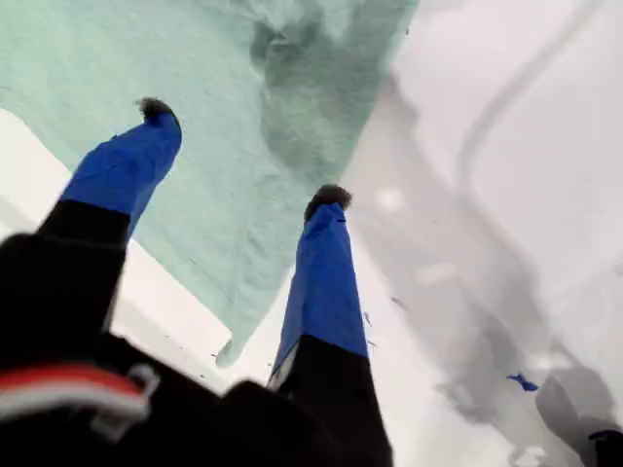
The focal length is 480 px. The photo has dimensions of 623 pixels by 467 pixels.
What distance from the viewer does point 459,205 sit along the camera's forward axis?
19.3 centimetres

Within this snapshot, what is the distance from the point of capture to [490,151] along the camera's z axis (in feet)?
0.588

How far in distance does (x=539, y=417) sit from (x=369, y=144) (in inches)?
5.93

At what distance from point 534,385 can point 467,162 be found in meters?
0.110

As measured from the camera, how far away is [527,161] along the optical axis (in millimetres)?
176

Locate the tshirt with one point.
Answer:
(244, 88)

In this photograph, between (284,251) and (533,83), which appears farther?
(284,251)

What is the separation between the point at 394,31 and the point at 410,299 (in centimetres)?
11.5

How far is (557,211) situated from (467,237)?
34mm

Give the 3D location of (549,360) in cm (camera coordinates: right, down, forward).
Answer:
(10.4, 5.5, 20.9)

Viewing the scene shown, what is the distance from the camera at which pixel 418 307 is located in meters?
0.222

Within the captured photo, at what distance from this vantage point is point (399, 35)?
0.172 metres

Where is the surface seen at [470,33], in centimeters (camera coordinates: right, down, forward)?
(5.5, -6.9, 16.5)

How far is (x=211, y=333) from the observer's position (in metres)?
0.309

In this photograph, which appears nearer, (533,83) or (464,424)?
(533,83)

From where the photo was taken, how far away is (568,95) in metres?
0.163

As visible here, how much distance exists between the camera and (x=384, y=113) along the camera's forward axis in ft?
0.613
